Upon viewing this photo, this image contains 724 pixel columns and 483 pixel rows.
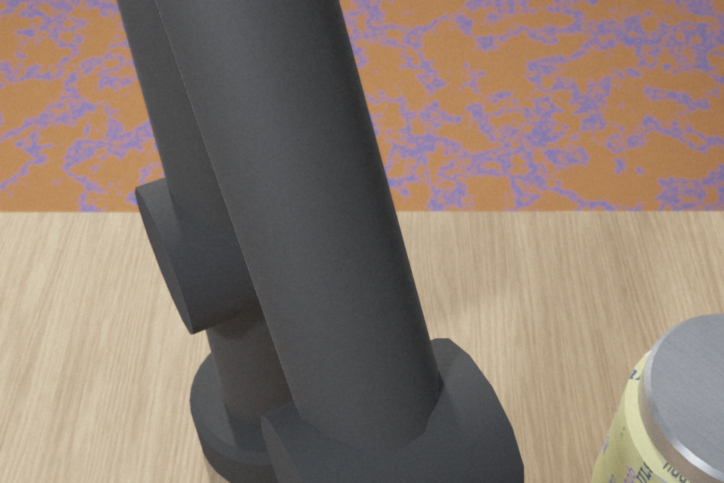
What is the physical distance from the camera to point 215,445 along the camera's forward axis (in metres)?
0.389

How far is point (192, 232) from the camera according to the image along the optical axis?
0.293 meters

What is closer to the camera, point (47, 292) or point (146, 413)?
point (146, 413)

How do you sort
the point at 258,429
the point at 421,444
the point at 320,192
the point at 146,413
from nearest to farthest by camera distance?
1. the point at 320,192
2. the point at 421,444
3. the point at 258,429
4. the point at 146,413

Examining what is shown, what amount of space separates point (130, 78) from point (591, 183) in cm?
105.3

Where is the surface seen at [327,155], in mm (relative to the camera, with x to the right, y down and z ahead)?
(-8, -21, 215)

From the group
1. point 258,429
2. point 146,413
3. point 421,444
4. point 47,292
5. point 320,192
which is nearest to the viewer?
point 320,192

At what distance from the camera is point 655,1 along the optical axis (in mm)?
2186

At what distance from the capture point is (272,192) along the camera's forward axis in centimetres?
21.6

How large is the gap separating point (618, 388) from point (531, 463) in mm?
64

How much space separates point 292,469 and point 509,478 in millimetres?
63

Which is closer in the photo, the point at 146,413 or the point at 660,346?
the point at 660,346

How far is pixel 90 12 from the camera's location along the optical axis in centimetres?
218.8

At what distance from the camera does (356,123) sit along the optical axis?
221 millimetres

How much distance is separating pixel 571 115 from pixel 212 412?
1640mm

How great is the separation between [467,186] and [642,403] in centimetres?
145.6

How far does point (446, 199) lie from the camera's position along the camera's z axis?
175.1 cm

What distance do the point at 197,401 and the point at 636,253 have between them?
26.0 cm

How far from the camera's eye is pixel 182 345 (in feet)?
1.521

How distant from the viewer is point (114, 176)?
1805 mm

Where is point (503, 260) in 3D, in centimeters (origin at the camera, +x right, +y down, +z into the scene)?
(8.0, 1.1, 49.9)

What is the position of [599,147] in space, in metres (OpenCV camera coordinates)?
(0.497, -0.196, 1.844)

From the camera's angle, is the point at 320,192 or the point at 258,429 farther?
the point at 258,429
